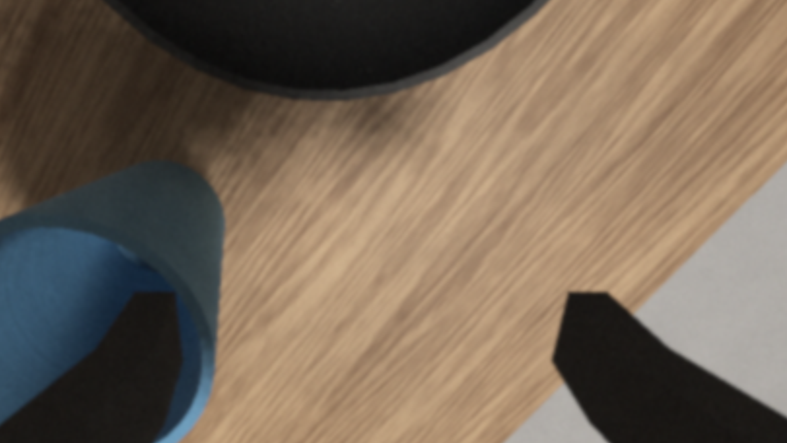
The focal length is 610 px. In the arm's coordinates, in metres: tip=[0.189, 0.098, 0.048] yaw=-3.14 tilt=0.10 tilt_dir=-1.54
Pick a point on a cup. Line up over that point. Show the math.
Cup: at (74, 290)
Spot straight below the gripper: (340, 193)
Error right in the image ≈ -0.090 m
Error up in the image ≈ -0.022 m
Image right, in the arm's axes = (cos(yaw), sin(yaw)) = (cos(-3.14), sin(-3.14)) = (-1.000, -0.002)
Image up, in the arm's axes = (-sin(yaw), cos(yaw)) = (0.002, -1.000)
Move = error right · image right + error up · image up = -0.090 · (-1.000, -0.002) + (-0.022) · (0.002, -1.000) = (0.090, 0.022) m
Goal = tip + move = (0.189, 0.098) + (0.090, 0.022) = (0.279, 0.120) m
Distance to move = √(0.090² + 0.022²) = 0.093 m
Lined up already (within 0.02 m)? 0.093 ≥ 0.02, so no
